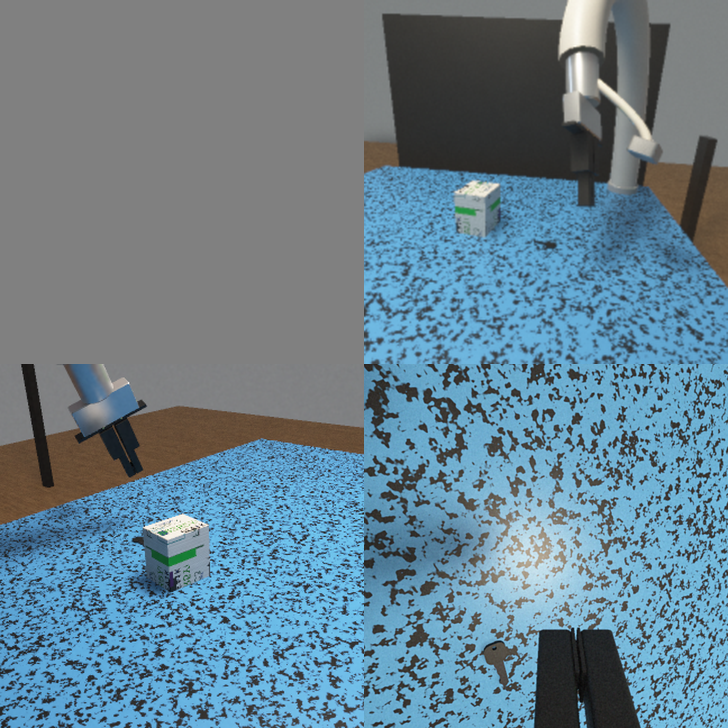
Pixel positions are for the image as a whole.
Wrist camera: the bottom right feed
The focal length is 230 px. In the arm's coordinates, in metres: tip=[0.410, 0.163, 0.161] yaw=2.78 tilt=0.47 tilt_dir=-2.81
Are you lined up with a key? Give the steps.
Key: pixel (498, 659)
Going straight down, the gripper lands at: (517, 571)
Error right in the image ≈ -0.020 m
Error up in the image ≈ -0.076 m
Image right, in the arm's axes = (cos(yaw), sin(yaw)) = (cos(2.78), sin(2.78)) = (-0.935, 0.354)
Image up, in the arm's axes = (-sin(yaw), cos(yaw)) = (-0.354, -0.935)
Move = error right × image right + error up × image up = -0.020 × (-0.935, 0.354) + (-0.076) × (-0.354, -0.935) = (0.046, 0.064) m
Target = tip + move = (0.410, 0.163) + (0.046, 0.064) = (0.456, 0.227) m
Length of the move = √(0.046² + 0.064²) = 0.079 m
Lined up (within 0.02 m)? 0.079 ≥ 0.02, so no
